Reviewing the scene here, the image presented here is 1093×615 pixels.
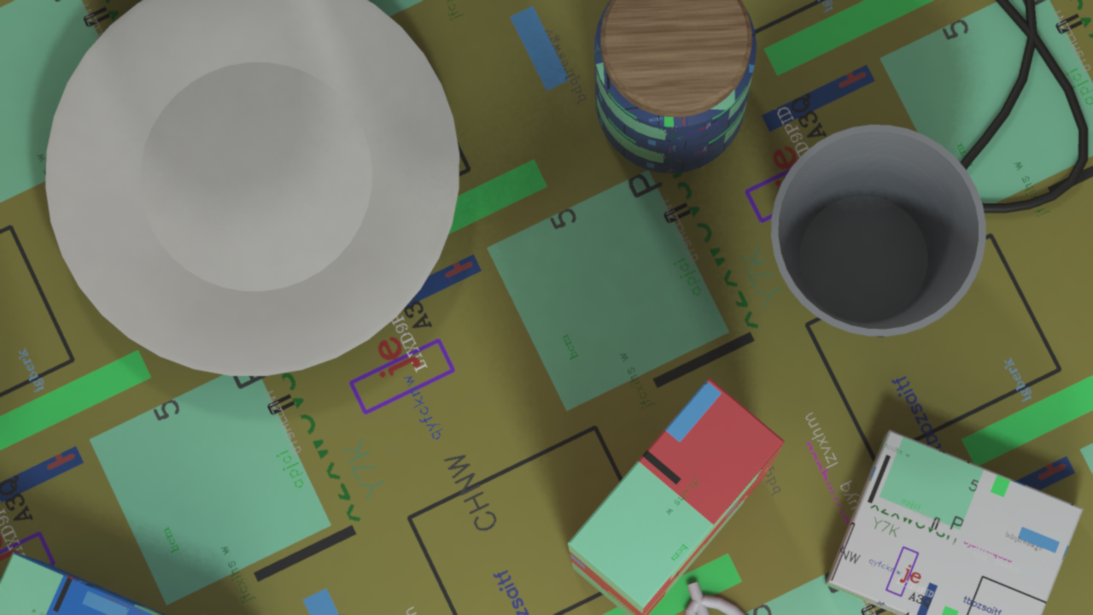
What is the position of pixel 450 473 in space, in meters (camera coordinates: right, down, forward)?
(-0.042, 0.073, 1.396)

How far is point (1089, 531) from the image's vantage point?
1387mm

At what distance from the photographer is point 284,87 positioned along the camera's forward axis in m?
1.417

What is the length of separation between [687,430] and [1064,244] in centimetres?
26.8

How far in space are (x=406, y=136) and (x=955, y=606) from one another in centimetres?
31.7

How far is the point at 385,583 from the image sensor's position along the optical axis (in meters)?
1.390

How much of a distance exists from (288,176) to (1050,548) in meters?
0.373

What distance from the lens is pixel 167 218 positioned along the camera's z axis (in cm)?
141.0

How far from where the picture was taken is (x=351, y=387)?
1402mm

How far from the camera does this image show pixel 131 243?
140.4 centimetres

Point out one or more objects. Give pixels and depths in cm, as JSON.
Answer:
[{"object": "cup", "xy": [878, 230], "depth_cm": 140.3}]

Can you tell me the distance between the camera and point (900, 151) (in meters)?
1.347

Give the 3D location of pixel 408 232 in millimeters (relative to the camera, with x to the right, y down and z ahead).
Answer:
(-61, -33, 1398)

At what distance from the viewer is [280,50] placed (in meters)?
1.417

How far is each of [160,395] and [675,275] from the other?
0.234m
